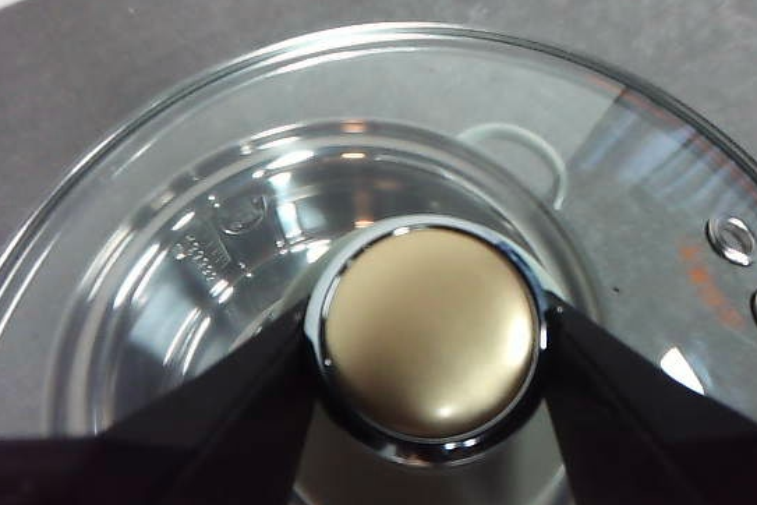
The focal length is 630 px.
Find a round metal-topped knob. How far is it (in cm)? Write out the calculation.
Position in the image: (432, 328)
Edges: (329, 357), (535, 311)
Apparent size = sqrt((535 - 329)^2 + (357 - 311)^2) = 211 px
Actual size ≈ 3.5 cm
Distance from the camera = focal length * actual size / apparent size = 630 * 3.5 / 211 = 10.5 cm
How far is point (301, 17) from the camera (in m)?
0.570
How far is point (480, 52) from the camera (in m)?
0.233
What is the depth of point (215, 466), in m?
0.080
